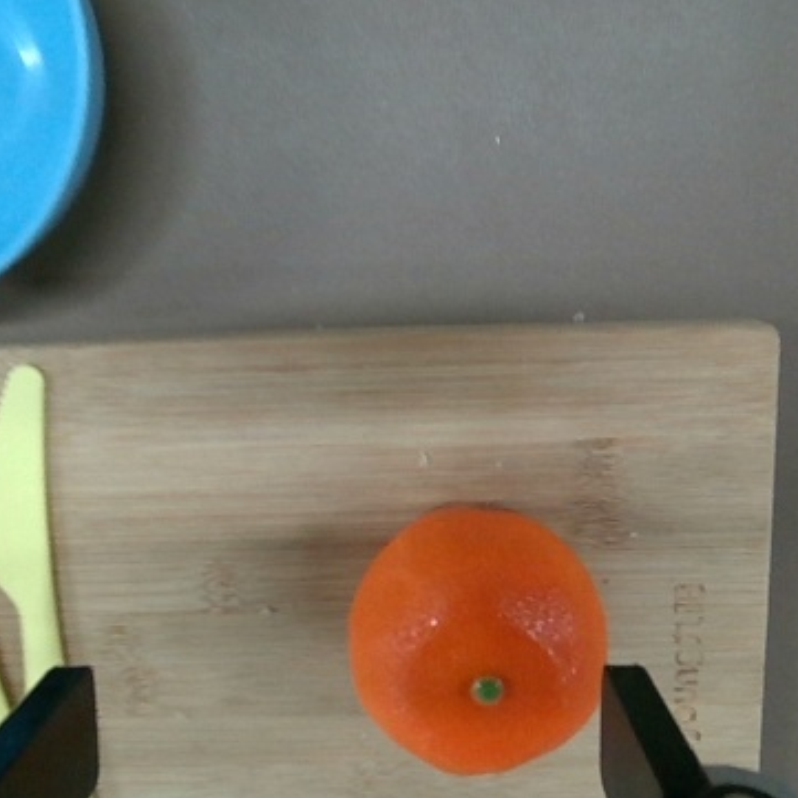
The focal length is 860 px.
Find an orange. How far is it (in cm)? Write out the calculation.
Position in the image: (478, 637)
Edges: (478, 507), (478, 772)
Apparent size = 772 − 507 = 265 px
Actual size ≈ 7.1 cm
Distance from the camera = focal length × actual size / apparent size = 860 × 7.1 / 265 = 23.0 cm
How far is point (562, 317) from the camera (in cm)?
27.8
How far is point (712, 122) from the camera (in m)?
0.266
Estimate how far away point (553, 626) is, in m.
0.225
